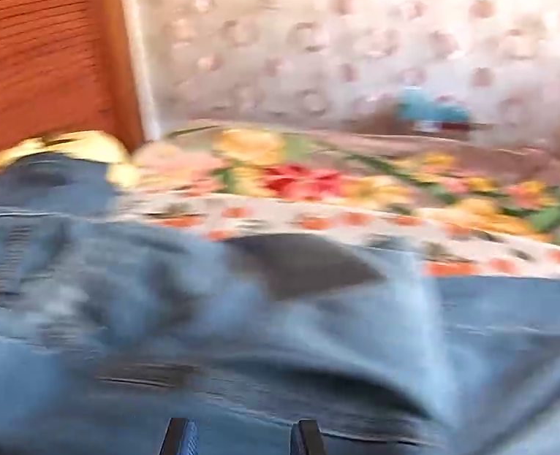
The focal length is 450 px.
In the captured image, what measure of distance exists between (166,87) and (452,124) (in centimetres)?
132.7

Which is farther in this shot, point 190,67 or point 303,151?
point 190,67

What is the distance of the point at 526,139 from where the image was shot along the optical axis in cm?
171.4

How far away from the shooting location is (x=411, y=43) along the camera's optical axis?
1.75 metres

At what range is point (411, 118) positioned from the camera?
5.795ft

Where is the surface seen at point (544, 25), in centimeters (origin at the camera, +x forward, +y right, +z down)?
(149.2, 105.0, -86.3)

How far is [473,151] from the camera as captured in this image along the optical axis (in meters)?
1.22

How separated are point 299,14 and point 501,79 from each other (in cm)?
86.7

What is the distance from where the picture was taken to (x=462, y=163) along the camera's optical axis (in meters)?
1.15

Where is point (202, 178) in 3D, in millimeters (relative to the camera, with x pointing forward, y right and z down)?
(1033, -174, -114)

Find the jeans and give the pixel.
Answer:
(247, 348)

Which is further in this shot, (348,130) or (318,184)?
(348,130)

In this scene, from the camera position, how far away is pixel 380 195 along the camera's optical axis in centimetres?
99.3

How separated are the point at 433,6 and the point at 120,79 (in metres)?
1.24

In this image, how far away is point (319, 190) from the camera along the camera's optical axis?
1.01m

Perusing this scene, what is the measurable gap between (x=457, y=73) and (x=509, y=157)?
27.96 inches

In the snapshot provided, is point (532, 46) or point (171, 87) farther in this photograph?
point (171, 87)

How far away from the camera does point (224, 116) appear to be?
2.14m
